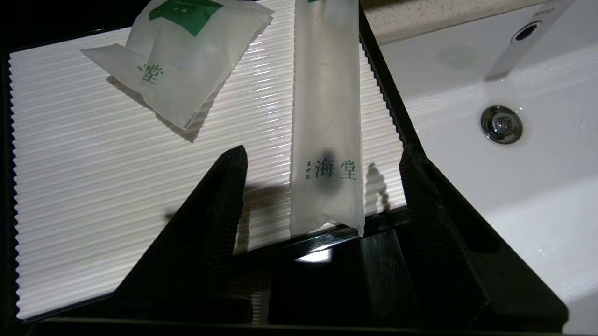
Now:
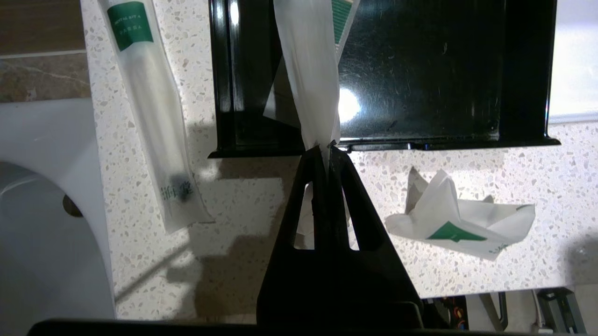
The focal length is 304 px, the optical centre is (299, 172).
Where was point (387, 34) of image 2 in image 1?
out of view
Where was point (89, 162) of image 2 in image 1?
out of view
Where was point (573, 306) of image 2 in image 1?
out of view
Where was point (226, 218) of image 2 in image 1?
out of view
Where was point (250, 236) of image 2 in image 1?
out of view
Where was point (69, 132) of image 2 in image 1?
out of view
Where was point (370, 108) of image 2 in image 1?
out of view
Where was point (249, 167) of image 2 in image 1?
out of view
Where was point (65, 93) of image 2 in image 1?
out of view
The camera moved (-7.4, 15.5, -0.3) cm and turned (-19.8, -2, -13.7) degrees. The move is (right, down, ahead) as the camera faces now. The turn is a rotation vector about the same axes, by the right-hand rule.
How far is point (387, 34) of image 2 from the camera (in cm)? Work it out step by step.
Same point in image 1: out of view, so can't triangulate
Depth ≈ 21.4 cm
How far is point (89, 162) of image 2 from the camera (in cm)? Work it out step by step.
Same point in image 1: out of view, so can't triangulate
Depth ≈ 44.4 cm
